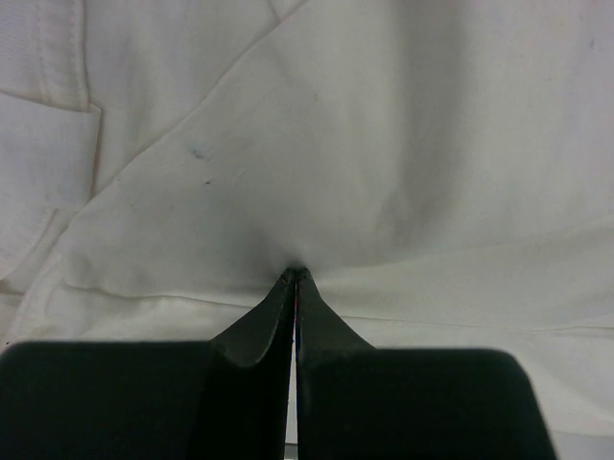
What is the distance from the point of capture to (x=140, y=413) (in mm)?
30

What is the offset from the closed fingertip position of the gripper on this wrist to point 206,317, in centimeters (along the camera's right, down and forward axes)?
(-3.5, 1.0, 0.3)

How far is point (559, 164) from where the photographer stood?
12.1 centimetres

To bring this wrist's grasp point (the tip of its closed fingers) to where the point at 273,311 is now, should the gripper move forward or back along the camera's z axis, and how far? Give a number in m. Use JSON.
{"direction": "back", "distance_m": 0.045}

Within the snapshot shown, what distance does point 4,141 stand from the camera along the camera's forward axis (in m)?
0.101

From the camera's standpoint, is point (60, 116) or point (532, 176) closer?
point (60, 116)

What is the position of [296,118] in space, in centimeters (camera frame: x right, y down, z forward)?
(-0.5, -3.2, 10.4)

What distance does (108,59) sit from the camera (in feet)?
0.303

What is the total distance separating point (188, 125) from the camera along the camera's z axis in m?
0.102

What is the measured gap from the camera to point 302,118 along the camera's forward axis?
104mm

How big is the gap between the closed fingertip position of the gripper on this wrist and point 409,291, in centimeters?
4.8

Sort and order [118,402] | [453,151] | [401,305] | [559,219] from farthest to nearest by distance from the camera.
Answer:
[401,305] → [559,219] → [453,151] → [118,402]

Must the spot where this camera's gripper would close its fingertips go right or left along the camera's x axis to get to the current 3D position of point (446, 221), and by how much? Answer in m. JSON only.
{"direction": "right", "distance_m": 0.055}

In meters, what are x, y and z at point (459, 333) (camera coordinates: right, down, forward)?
(0.069, 0.047, 0.176)

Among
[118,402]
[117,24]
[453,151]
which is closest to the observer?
[118,402]

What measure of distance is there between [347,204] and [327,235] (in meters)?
0.014

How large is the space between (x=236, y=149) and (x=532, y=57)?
8.6 cm

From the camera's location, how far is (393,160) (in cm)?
11.7

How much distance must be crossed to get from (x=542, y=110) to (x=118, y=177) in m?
0.127

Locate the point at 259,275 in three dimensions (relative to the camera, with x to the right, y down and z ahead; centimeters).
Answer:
(-2.0, 1.6, 14.1)

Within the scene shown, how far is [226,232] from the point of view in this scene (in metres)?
0.126

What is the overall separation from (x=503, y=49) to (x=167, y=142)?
9.5 cm

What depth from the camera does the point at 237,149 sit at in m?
0.108

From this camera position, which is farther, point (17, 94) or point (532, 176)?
point (532, 176)

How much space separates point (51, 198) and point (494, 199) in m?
0.141

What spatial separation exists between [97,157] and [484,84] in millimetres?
112

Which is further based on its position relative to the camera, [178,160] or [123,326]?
[123,326]
